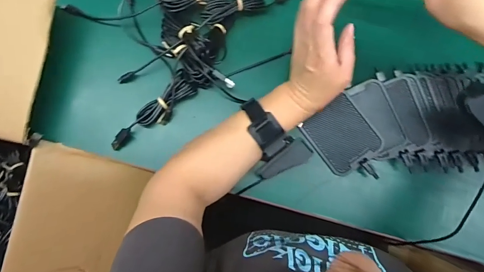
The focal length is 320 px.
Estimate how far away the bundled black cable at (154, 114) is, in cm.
42.7
